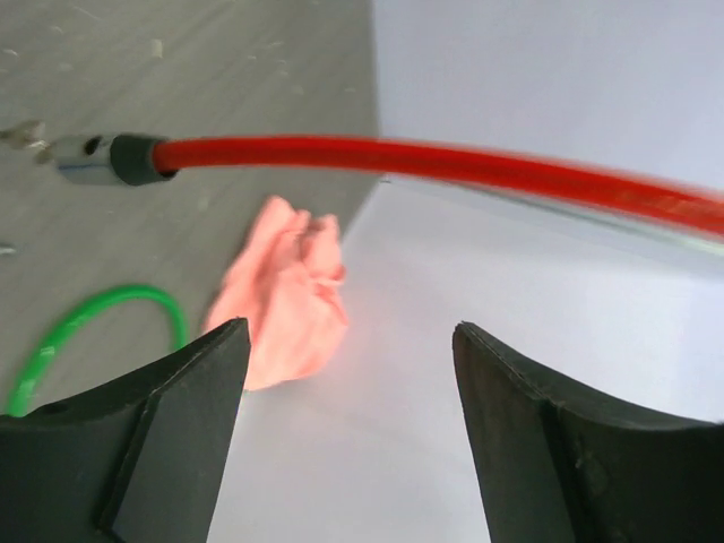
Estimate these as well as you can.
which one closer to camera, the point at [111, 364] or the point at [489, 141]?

point at [111, 364]

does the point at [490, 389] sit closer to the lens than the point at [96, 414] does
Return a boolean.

false

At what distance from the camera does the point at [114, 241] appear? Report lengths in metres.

0.390

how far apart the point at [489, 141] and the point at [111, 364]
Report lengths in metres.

0.725

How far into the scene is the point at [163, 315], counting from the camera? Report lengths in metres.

0.475

